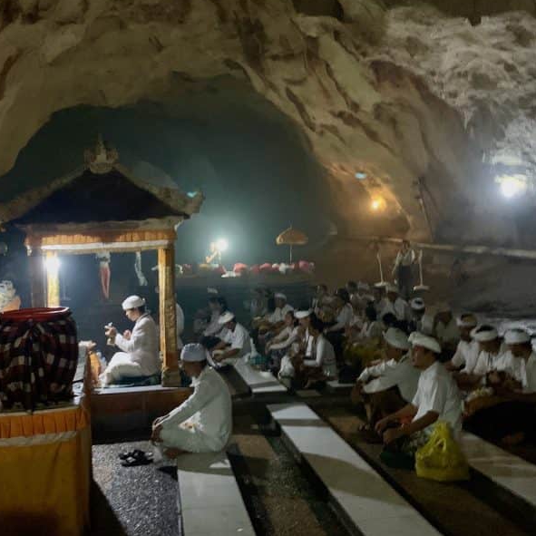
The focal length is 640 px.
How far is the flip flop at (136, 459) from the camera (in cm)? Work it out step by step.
Endpoints: (119, 460), (151, 456)
Physical size: about 38.3 cm
Apparent size = sqrt((151 - 119)^2 + (460 - 456)^2) = 32 px
Depth = focal length * physical size / apparent size = 640 * 38.3 / 32 = 766.0 cm
